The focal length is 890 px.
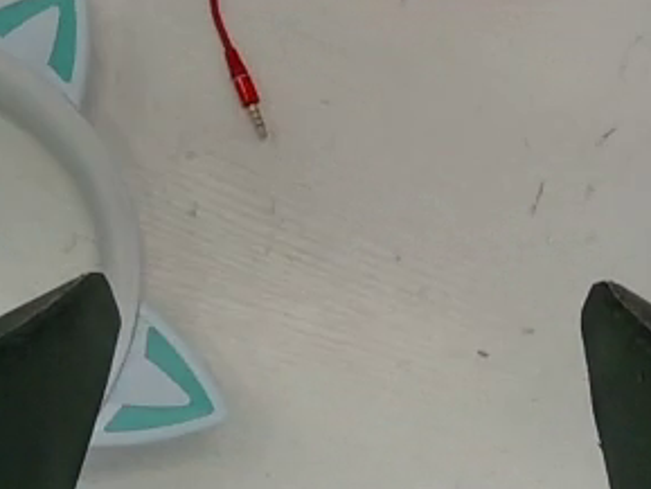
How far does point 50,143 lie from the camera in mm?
335

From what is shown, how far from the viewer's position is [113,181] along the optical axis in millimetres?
336

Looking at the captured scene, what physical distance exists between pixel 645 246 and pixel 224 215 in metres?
0.177

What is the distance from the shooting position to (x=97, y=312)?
14.9 cm

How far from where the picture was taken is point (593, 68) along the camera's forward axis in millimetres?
372

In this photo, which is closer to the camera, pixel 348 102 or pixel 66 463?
pixel 66 463

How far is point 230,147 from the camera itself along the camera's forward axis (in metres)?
0.346

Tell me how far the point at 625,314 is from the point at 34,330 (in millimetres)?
85

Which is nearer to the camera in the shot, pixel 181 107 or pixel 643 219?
pixel 181 107

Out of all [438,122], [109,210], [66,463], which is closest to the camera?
[66,463]

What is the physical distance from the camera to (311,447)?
0.339 m

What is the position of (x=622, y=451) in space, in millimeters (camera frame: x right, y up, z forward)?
(44, -31, 129)

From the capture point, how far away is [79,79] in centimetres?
32.5

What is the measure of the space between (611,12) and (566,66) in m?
0.034

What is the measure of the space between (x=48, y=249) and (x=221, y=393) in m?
0.083

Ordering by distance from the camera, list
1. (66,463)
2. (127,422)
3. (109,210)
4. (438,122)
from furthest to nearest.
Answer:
1. (438,122)
2. (109,210)
3. (127,422)
4. (66,463)

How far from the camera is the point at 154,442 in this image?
33.1 centimetres

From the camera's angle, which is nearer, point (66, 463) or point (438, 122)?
point (66, 463)

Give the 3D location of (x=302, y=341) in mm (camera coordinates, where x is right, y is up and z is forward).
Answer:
(-8, -37, 342)

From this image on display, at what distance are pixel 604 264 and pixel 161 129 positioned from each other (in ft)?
0.619

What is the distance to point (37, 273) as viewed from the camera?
1.086 feet

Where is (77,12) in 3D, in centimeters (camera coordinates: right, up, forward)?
(-9.0, 8.5, 32.5)

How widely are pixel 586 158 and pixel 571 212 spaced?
0.025m
